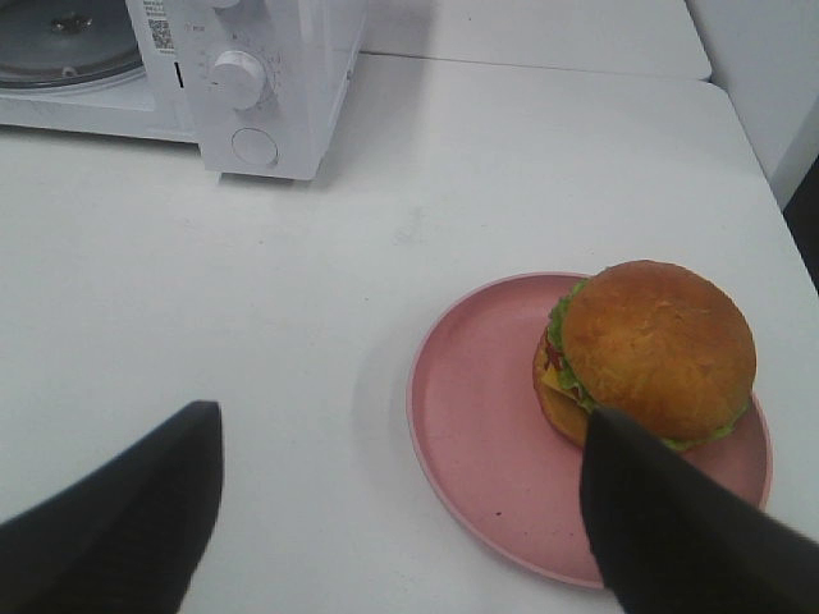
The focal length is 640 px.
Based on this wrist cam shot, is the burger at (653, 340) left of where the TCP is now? No
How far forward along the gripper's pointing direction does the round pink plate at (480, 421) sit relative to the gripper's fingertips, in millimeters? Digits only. 239
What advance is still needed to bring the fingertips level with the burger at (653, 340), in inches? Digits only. 7.7
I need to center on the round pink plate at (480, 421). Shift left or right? right
